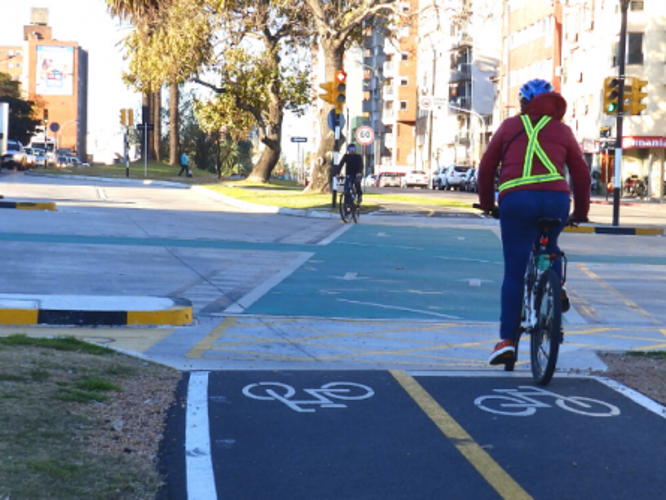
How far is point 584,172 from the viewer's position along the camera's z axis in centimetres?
737

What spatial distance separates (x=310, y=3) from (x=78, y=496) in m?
35.6

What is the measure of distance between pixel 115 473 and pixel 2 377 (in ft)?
6.67

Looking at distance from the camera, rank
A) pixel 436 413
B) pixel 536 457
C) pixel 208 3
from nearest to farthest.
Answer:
1. pixel 536 457
2. pixel 436 413
3. pixel 208 3

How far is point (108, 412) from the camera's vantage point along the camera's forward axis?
5912mm

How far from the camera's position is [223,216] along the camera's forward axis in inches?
1073

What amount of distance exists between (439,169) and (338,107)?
45.8 m

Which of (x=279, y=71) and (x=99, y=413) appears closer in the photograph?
(x=99, y=413)

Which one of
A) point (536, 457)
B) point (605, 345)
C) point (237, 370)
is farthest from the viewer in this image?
point (605, 345)

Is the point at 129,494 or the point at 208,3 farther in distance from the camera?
the point at 208,3

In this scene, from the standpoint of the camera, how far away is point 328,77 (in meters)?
39.7

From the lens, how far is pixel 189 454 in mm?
5132

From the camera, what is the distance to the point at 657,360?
8.32 m

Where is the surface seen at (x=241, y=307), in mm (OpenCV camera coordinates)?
(-918, 579, 11326)

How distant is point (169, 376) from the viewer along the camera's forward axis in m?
7.24

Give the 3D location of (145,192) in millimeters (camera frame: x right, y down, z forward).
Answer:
(-6548, -2016, 39424)

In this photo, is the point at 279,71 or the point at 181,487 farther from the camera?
the point at 279,71

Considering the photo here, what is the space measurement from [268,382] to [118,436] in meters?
1.88

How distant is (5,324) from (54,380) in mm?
3317

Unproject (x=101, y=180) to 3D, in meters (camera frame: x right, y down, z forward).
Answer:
(-10.27, -3.08, 49.89)

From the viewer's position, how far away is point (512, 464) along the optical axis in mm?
5060

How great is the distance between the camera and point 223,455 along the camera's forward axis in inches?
203

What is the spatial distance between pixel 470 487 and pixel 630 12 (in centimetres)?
6240
